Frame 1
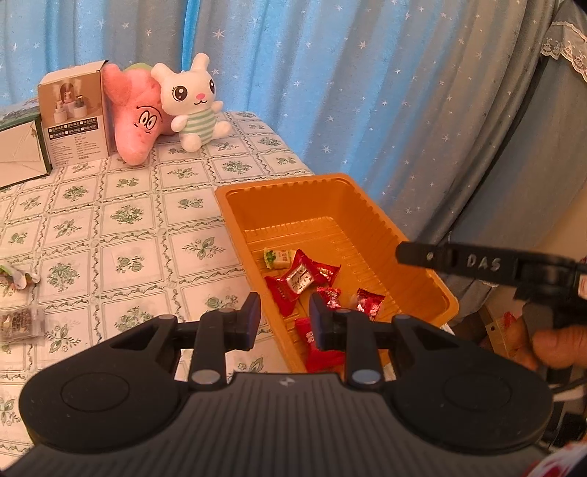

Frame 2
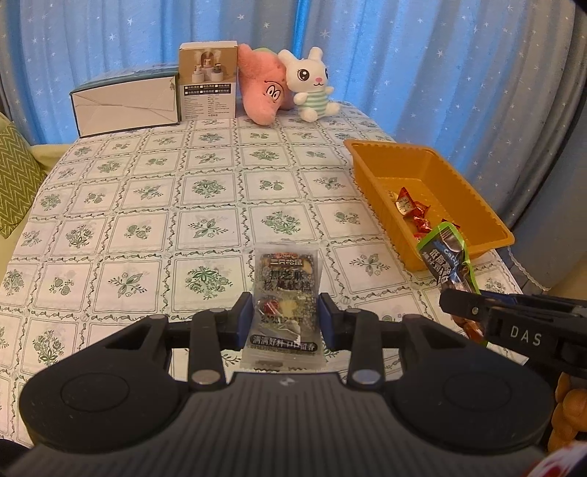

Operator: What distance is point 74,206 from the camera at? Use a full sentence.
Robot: From the lens, point 74,206 is about 35.4 centimetres away.
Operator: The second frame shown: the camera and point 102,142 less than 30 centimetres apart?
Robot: no
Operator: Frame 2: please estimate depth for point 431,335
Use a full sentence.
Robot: Point 431,335 lies at roughly 8.0 centimetres from the camera.
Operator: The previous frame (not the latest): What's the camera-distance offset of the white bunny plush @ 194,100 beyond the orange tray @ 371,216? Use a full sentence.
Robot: From the camera, the white bunny plush @ 194,100 is more distant than the orange tray @ 371,216 by 6.5 centimetres.
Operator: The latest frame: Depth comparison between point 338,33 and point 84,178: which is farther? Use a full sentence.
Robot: Ranking point 338,33 and point 84,178 by depth, the farther comes out as point 338,33.
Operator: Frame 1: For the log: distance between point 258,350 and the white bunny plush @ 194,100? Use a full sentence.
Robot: Point 258,350 and the white bunny plush @ 194,100 sit about 42.8 centimetres from each other.
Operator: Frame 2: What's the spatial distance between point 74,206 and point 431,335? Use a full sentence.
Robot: The real-world distance between point 74,206 and point 431,335 is approximately 49.3 centimetres.
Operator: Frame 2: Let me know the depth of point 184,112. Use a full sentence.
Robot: The distance from the camera to point 184,112 is 57.2 centimetres.
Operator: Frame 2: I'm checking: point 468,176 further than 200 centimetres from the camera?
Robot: no
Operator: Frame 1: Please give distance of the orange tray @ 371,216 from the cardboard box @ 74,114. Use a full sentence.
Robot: The segment joining the orange tray @ 371,216 and the cardboard box @ 74,114 has a length of 54.2 centimetres.
